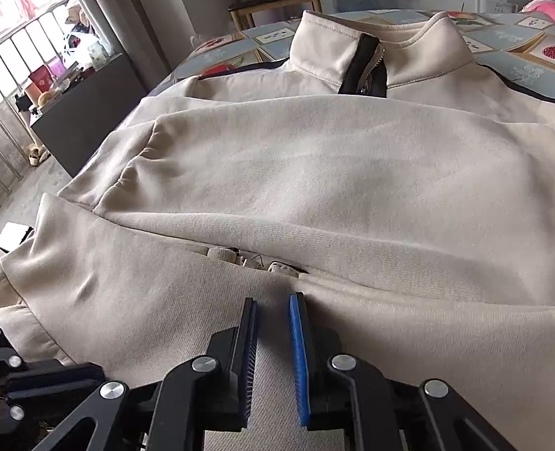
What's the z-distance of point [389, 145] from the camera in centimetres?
18.1 cm.
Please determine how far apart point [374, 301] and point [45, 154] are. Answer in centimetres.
247.2 cm.
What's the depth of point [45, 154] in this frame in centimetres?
173.6 cm.
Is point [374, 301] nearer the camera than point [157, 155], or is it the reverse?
Point [374, 301].
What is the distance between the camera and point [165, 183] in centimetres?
21.1 cm.
